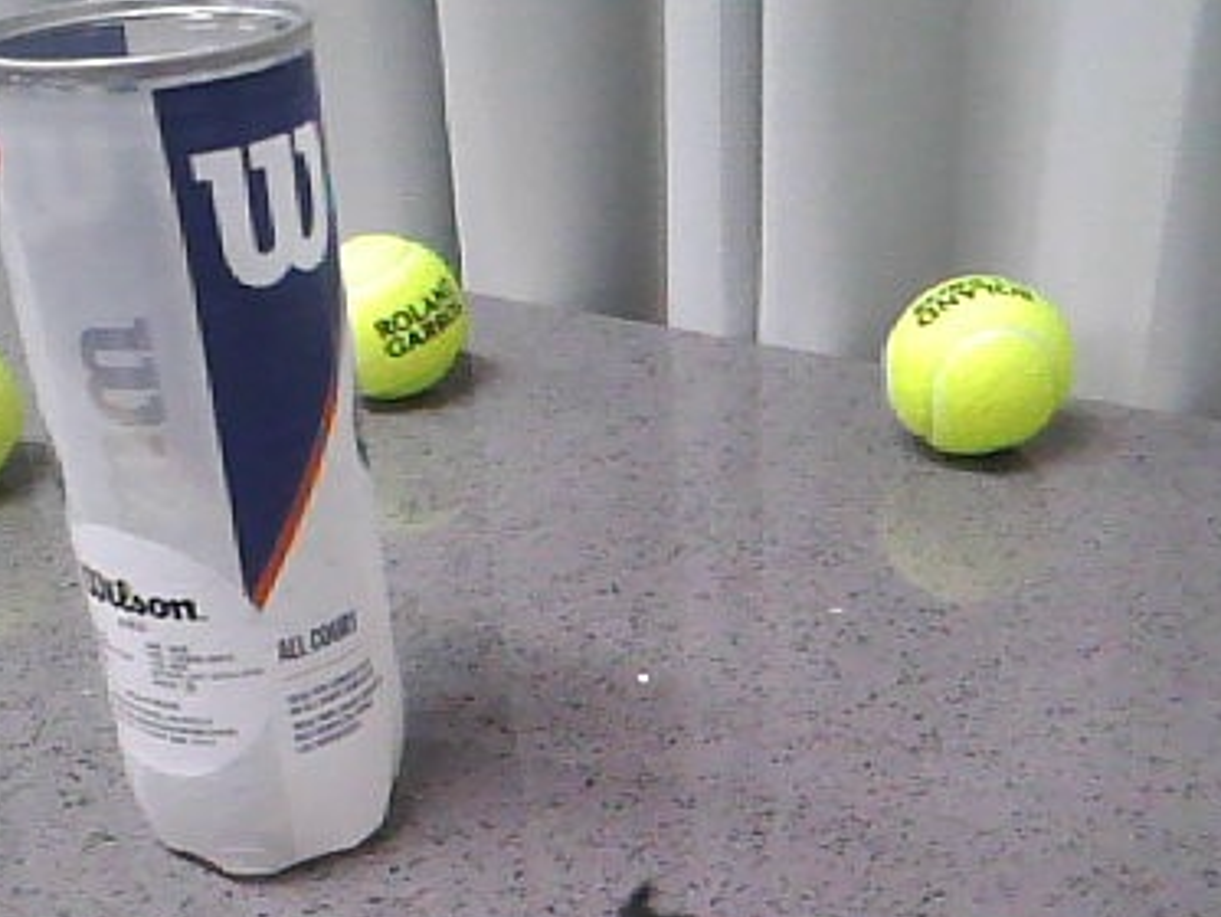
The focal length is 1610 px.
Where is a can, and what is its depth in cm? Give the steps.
Position in the image: (198, 420)
Edges: (60, 465), (356, 393)
Size in the image = √((356 - 60)² + (465 - 393)²) = 305 px
Physical size ≈ 6.7 cm
Distance = focal length × physical size / size in the image = 1610 × 6.7 / 305 = 35.4 cm
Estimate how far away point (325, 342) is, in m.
0.36
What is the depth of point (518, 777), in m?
0.46
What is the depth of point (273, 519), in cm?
36.5
